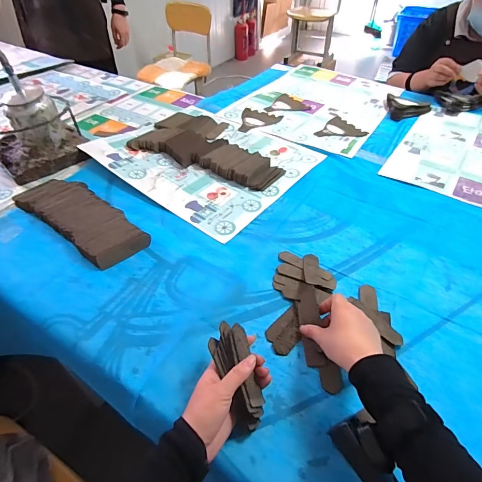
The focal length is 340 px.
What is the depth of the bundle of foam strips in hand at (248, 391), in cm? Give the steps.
Opposite edges: (222, 321), (251, 432)
Physical size ≈ 13.7 cm
Apparent size = √((251 − 222)² + (432 − 321)²) = 115 px
Distance = focal length × physical size / apparent size = 340 × 13.7 / 115 = 40.5 cm
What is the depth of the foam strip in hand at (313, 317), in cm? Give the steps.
Opposite edges: (304, 284), (318, 368)
Physical size ≈ 12.2 cm
Apparent size = √((318 − 304)² + (368 − 284)²) = 85 px
Distance = focal length × physical size / apparent size = 340 × 12.2 / 85 = 48.8 cm
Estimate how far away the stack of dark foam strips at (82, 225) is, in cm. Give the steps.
Opposite edges: (39, 185), (132, 255)
Physical size ≈ 22.6 cm
Apparent size = √((132 − 39)² + (255 − 185)²) = 116 px
Distance = focal length × physical size / apparent size = 340 × 22.6 / 116 = 66.2 cm
